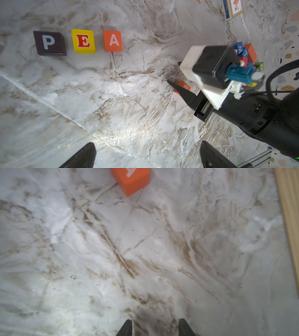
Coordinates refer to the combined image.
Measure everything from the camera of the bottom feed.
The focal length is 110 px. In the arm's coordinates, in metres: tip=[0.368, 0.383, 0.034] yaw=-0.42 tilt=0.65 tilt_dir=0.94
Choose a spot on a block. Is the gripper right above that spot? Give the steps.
Block: at (131, 177)
Going straight down, the gripper lands at: (154, 320)
Error right in the picture ~ -0.027 m
Error up in the picture ~ 0.126 m
Picture right, in the arm's axes = (cos(yaw), sin(yaw)) = (cos(-0.42), sin(-0.42)) = (0.913, -0.408)
Picture up, in the arm's axes = (-sin(yaw), cos(yaw)) = (0.408, 0.913)
Move = error right * picture right + error up * picture up = -0.027 * (0.913, -0.408) + 0.126 * (0.408, 0.913) = (0.027, 0.126) m
New position = tip + move = (0.368, 0.383) + (0.027, 0.126) = (0.395, 0.509) m
Distance to move = sqrt(0.027**2 + 0.126**2) = 0.129 m
Lined up (within 0.02 m)? 0.129 >= 0.02, so no
